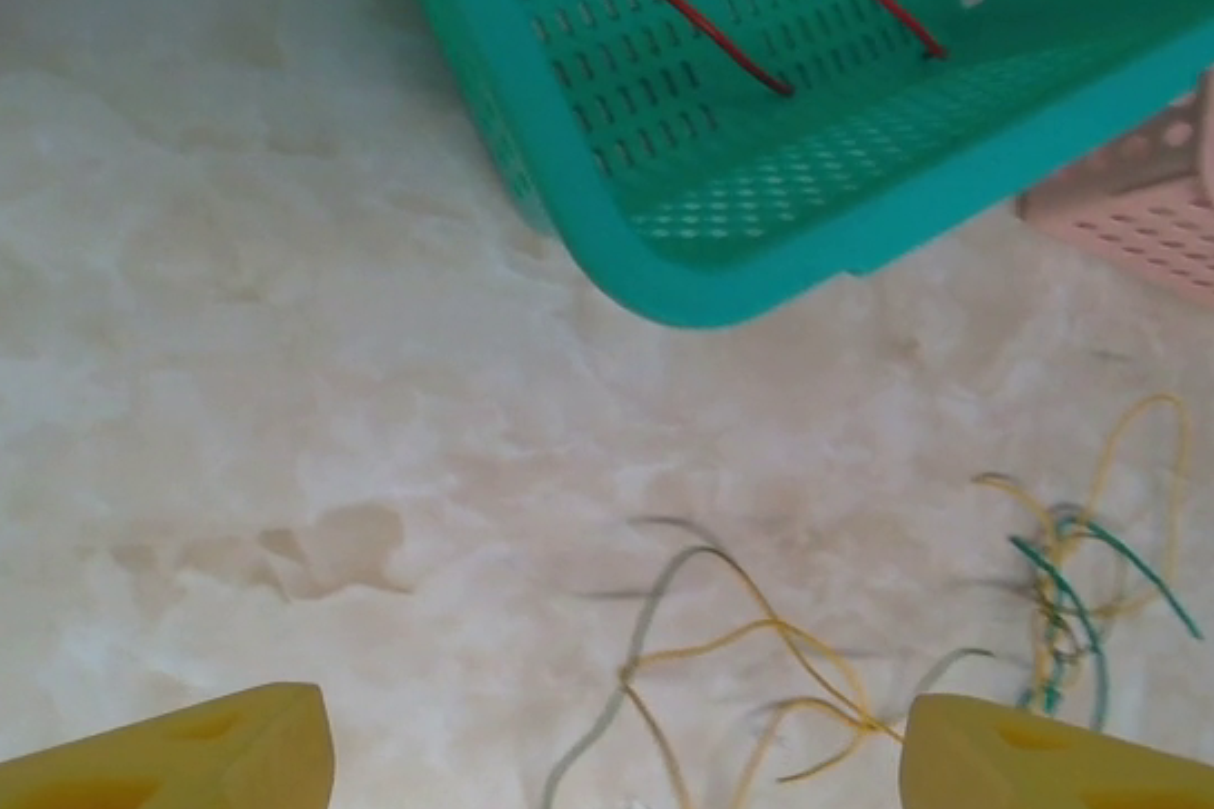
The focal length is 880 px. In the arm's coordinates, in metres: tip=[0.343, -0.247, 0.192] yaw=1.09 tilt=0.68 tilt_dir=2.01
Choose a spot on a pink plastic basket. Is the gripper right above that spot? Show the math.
Pink plastic basket: at (1212, 199)
Where the gripper would land: (347, 568)
Error right in the picture ≈ 0.255 m
Error up in the picture ≈ 0.119 m
Picture right, in the arm's axes = (cos(yaw), sin(yaw)) = (cos(1.09), sin(1.09)) = (0.462, 0.887)
Picture up, in the arm's axes = (-sin(yaw), cos(yaw)) = (-0.887, 0.462)
Move = error right × picture right + error up × picture up = 0.255 × (0.462, 0.887) + 0.119 × (-0.887, 0.462) = (0.012, 0.281) m
Target = tip + move = (0.343, -0.247) + (0.012, 0.281) = (0.355, 0.034) m
Length of the move = √(0.012² + 0.281²) = 0.281 m
Lined up (within 0.02 m)? 0.281 ≥ 0.02, so no
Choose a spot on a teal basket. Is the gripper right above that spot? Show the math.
Teal basket: at (698, 159)
Where the gripper would land: (347, 568)
Error right in the picture ≈ 0.108 m
Error up in the picture ≈ 0.134 m
Picture right, in the arm's axes = (cos(yaw), sin(yaw)) = (cos(1.09), sin(1.09)) = (0.462, 0.887)
Picture up, in the arm's axes = (-sin(yaw), cos(yaw)) = (-0.887, 0.462)
Move = error right × picture right + error up × picture up = 0.108 × (0.462, 0.887) + 0.134 × (-0.887, 0.462) = (-0.069, 0.158) m
Target = tip + move = (0.343, -0.247) + (-0.069, 0.158) = (0.274, -0.089) m
Length of the move = √((-0.069)² + 0.158²) = 0.172 m
Lined up (within 0.02 m)? 0.172 ≥ 0.02, so no
